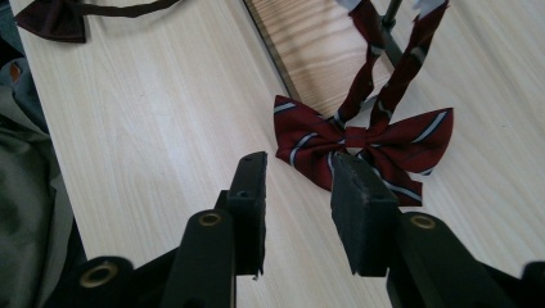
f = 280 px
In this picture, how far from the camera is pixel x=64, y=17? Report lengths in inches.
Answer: 11.0 in.
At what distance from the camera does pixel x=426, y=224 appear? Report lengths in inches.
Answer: 2.6 in.
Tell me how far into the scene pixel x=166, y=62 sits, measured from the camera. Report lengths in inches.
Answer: 10.9 in.
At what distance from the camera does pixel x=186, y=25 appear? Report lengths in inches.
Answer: 11.1 in.
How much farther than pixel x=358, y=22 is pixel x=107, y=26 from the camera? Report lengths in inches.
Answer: 6.1 in.
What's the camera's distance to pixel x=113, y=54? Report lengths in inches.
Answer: 11.2 in.
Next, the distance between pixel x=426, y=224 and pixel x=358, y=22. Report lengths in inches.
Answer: 4.1 in.
